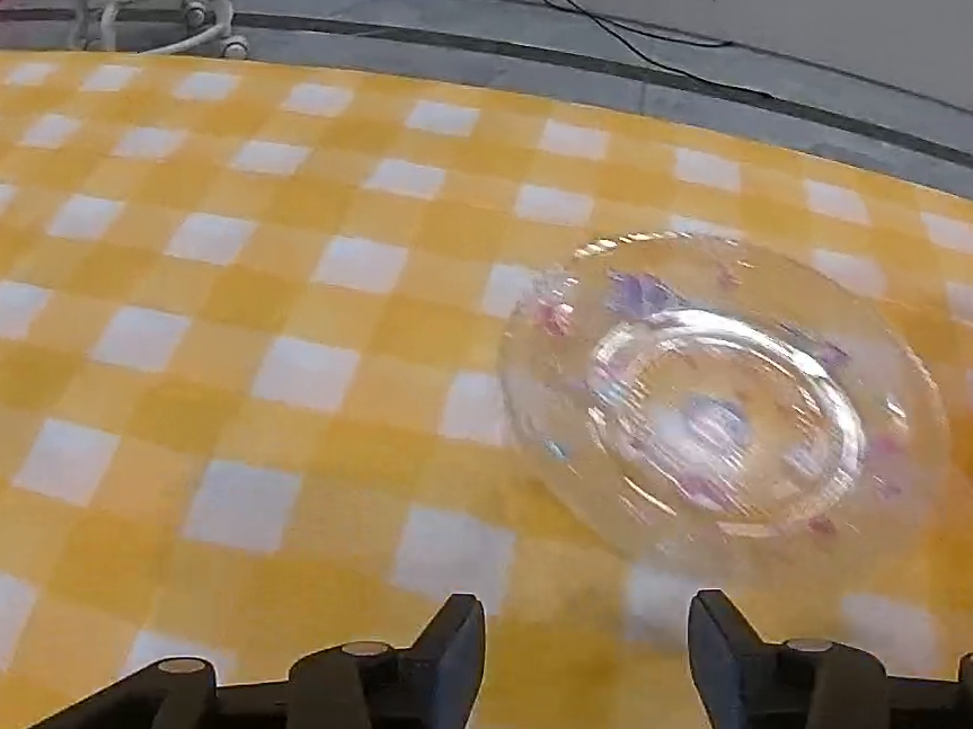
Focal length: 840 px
Q1. For a two-finger grasp, how wide is the small plate at 730,415? Give it in centimetres. Leave out the unit.
A1. 15.6

